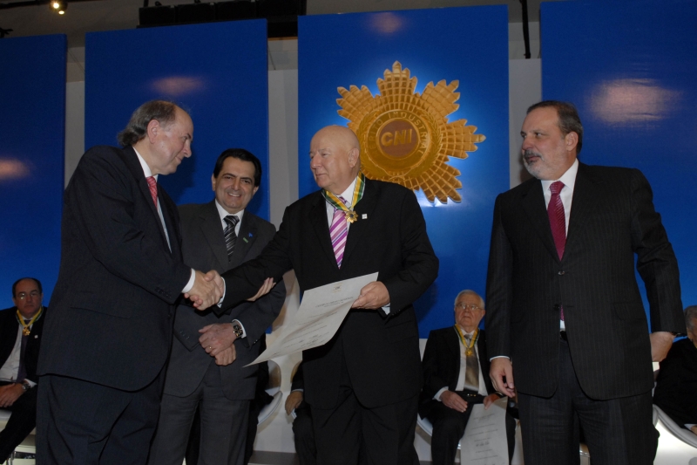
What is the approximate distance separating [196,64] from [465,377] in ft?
11.4

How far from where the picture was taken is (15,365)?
4.98 m

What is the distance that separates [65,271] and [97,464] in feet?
2.47

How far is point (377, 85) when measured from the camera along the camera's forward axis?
489cm

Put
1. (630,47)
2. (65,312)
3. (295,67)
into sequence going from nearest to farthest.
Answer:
1. (65,312)
2. (630,47)
3. (295,67)

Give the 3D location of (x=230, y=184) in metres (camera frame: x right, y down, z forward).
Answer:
(-0.68, -0.27, 3.41)

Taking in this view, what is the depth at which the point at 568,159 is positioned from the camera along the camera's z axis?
2.63m

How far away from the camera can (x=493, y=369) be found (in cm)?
267

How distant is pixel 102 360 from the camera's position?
226cm

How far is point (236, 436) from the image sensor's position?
10.2 ft

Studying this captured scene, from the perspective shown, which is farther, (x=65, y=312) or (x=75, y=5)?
(x=75, y=5)

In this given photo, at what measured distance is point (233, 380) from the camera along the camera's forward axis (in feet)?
10.1

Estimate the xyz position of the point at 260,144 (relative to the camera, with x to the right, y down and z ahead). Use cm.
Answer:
(-74, -74, 502)

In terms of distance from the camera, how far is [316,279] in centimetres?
268

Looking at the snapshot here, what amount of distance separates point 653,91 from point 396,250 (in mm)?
3101

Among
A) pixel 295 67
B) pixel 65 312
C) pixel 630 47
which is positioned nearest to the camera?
pixel 65 312

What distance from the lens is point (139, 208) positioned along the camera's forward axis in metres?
2.50

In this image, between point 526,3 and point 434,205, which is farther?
point 526,3

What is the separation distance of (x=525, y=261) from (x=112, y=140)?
3896 mm

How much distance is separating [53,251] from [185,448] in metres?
2.94

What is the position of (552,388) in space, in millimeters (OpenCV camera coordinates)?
(829, 633, 2412)

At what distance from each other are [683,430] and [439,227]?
2.16m

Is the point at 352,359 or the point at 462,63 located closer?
the point at 352,359
